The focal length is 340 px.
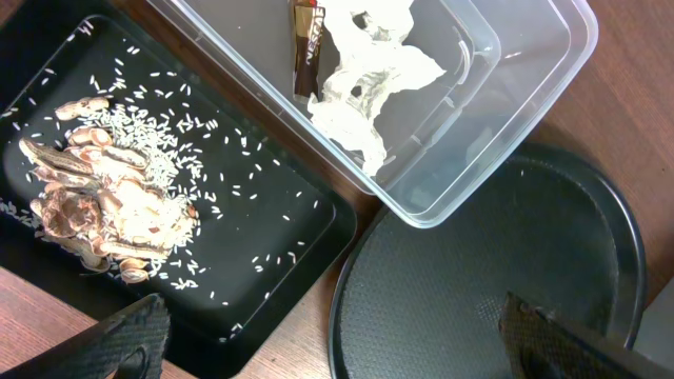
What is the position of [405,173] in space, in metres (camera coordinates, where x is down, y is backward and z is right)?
(-0.016, -0.317, 0.062)

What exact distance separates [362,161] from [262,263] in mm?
128

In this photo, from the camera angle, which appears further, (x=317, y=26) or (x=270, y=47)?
(x=270, y=47)

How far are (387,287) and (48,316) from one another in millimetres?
291

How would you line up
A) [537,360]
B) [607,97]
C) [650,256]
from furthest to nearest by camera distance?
[650,256] > [607,97] > [537,360]

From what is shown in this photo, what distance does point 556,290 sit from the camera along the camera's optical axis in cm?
38.2

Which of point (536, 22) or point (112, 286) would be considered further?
point (112, 286)

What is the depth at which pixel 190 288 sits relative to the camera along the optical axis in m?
0.299

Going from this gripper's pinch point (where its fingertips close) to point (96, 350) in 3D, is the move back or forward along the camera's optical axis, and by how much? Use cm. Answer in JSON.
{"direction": "back", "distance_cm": 2.8}

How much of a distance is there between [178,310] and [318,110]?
0.699 ft

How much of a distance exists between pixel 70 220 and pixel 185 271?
0.095 metres

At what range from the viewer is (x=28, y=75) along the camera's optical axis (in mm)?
249

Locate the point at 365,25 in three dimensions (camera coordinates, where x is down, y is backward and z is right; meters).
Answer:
(-0.133, -0.275, 0.022)

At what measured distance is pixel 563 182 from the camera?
36.3 centimetres

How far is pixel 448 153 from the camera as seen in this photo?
0.914 feet

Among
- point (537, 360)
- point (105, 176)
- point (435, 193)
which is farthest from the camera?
point (105, 176)

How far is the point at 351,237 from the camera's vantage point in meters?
0.309

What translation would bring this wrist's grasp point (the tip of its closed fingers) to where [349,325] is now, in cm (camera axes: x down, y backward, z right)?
(9.8, -23.8, 1.1)

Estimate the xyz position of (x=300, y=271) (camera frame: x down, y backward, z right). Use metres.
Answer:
(0.073, -0.311, -0.035)

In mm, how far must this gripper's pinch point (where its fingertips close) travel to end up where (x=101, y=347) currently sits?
54

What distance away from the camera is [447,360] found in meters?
0.365

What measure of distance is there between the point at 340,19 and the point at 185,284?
0.826 ft

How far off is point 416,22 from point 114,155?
0.910ft

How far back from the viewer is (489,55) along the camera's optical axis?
1.039 feet

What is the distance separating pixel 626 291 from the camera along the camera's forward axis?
390 mm

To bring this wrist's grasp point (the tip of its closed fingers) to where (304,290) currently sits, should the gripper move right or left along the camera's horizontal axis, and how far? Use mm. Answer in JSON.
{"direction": "left", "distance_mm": 29}

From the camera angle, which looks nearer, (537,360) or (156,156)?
(537,360)
